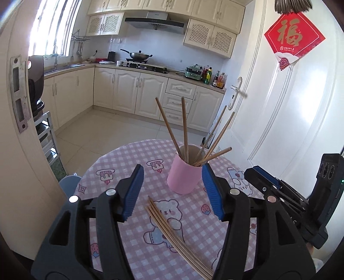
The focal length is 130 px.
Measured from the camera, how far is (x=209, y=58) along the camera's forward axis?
1.945 m

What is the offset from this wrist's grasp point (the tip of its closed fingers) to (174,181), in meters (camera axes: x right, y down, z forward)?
(0.004, 0.084, 0.177)

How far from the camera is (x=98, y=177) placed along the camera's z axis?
29.0 centimetres

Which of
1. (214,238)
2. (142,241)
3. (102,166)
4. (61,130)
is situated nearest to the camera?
(142,241)

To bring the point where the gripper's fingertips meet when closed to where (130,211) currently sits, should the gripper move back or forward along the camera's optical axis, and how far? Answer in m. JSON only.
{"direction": "back", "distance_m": 0.055}

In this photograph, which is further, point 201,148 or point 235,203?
point 201,148

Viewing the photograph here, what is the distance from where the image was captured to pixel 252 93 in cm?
64.8

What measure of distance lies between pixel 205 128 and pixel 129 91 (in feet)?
4.279

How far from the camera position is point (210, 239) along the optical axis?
216 millimetres

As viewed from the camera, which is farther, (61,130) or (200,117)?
(200,117)

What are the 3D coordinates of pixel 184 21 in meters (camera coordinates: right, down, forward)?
(0.177, -1.769, 1.575)

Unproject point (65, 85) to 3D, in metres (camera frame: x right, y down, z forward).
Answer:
(-1.302, -0.574, 1.132)

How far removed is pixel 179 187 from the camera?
1.006 feet

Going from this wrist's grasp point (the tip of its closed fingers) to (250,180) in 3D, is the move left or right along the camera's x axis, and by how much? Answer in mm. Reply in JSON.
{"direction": "right", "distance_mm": 102}

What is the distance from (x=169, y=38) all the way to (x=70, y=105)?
1853mm

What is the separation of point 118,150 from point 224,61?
7.201ft

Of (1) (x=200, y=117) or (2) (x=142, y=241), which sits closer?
(2) (x=142, y=241)

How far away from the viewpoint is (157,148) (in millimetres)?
458

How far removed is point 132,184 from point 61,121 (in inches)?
71.94

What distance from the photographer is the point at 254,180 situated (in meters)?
0.139

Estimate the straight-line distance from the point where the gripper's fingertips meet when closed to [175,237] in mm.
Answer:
196

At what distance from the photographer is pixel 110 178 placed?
0.302 m

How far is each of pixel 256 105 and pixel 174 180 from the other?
598 mm

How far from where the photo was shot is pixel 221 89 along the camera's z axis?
5.682ft

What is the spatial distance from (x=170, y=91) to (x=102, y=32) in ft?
5.448

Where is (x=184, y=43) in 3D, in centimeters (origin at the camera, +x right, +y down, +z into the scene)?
(17.0, -138.6, 174.3)

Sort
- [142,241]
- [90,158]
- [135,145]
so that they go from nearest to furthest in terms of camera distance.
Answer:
[142,241], [135,145], [90,158]
